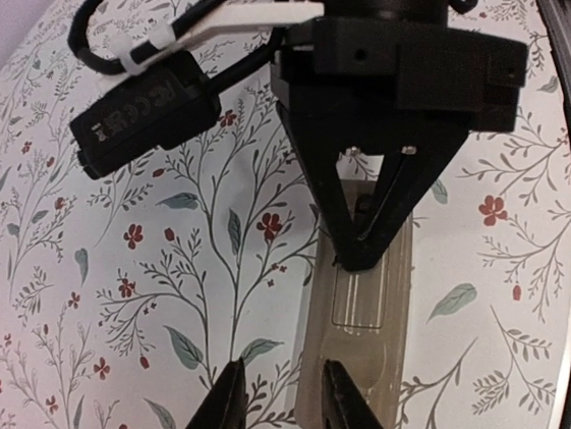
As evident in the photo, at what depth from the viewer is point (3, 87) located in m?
0.364

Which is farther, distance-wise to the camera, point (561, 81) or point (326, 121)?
point (561, 81)

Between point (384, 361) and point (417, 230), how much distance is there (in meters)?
0.075

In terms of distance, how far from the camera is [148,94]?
96mm

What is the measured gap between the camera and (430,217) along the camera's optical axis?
0.184 meters

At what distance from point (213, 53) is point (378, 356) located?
0.842 ft

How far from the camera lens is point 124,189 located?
23.7 centimetres

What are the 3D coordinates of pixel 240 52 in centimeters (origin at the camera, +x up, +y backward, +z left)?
(13.1, -26.0, 3.6)

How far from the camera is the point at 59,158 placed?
26.9 centimetres

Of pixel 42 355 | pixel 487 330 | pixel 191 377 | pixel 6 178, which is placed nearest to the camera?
pixel 487 330

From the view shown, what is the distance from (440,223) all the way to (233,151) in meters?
0.137

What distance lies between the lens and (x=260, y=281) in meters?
0.192

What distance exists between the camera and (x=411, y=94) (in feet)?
0.254

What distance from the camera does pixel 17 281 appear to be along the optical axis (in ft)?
0.761

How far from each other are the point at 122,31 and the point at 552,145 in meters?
0.416

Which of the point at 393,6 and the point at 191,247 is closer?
the point at 393,6

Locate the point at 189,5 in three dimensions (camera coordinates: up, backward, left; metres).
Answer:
(0.217, -0.308, 0.100)

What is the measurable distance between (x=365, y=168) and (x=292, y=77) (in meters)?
0.114

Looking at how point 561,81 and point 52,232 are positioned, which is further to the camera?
point 52,232

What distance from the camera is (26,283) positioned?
0.751 ft

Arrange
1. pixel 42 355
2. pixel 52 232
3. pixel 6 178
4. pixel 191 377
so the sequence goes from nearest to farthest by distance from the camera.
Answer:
pixel 191 377
pixel 42 355
pixel 52 232
pixel 6 178

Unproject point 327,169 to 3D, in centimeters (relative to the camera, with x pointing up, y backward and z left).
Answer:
(1.5, -11.6, -1.4)
